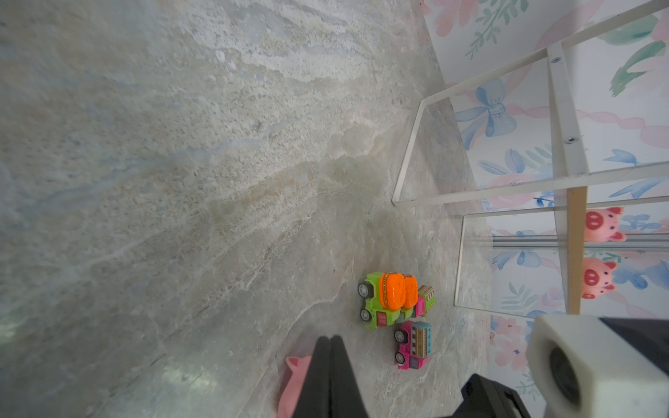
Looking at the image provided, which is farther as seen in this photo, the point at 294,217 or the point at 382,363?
the point at 382,363

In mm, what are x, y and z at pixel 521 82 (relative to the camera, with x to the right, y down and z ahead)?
(394, -252, 481)

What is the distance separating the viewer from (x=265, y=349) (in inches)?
5.84

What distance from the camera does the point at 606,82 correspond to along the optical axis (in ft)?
1.44

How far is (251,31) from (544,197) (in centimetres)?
84.8

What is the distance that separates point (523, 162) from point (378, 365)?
0.65 metres

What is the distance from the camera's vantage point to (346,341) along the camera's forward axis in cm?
20.7

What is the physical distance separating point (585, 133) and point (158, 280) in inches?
30.78

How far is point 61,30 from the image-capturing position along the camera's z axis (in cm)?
9.3

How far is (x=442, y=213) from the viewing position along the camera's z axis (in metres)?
0.43

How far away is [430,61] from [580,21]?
23.5cm

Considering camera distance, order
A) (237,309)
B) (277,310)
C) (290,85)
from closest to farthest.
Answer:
1. (237,309)
2. (277,310)
3. (290,85)

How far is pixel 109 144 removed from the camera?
0.332ft

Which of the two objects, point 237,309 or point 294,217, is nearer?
point 237,309

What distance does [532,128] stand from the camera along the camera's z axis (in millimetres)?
541

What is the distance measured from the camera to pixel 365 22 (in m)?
0.27

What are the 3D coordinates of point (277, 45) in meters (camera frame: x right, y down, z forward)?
(-0.039, -0.115, 0.172)

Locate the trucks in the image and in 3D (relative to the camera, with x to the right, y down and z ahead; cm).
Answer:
(393, 300), at (5.5, 7.1, 20.5)
